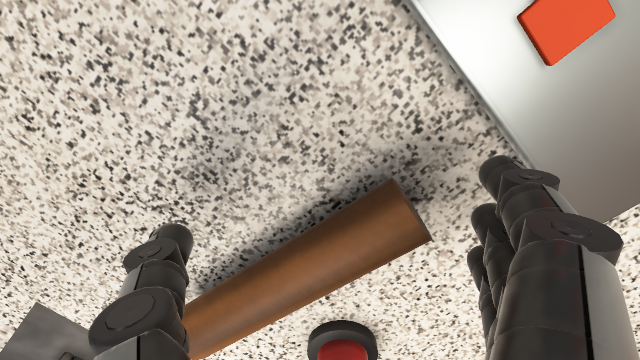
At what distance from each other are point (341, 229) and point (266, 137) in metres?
0.061

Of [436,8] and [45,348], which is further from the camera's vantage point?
[45,348]

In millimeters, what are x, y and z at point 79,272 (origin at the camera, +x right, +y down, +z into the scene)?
(-166, 64, 192)

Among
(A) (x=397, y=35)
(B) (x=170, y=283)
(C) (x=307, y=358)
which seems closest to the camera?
(B) (x=170, y=283)

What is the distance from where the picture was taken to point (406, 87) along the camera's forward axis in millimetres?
133

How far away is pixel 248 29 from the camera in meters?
0.125

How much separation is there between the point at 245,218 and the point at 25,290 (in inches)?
7.12

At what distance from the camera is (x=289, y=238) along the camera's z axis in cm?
17.2

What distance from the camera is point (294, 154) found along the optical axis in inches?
5.88

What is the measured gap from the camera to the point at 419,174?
0.151 m

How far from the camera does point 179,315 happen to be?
9.5cm

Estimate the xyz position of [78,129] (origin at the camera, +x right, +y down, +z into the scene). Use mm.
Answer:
(-129, -27, 149)

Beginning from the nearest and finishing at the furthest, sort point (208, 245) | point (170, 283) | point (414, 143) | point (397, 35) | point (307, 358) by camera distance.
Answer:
point (170, 283) < point (397, 35) < point (414, 143) < point (208, 245) < point (307, 358)

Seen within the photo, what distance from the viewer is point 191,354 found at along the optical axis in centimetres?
16.7

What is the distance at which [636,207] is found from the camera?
15.4cm

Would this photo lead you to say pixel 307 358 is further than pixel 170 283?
Yes

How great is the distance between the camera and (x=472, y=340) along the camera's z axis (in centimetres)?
20.3

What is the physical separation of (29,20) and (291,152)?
13.4 cm

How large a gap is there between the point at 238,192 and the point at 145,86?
0.070 meters

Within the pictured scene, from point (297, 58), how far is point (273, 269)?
107 millimetres

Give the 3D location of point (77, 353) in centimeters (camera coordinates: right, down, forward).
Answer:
(-20.0, 14.3, 23.0)

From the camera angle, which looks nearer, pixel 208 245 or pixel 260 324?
pixel 260 324

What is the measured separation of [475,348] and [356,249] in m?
0.155
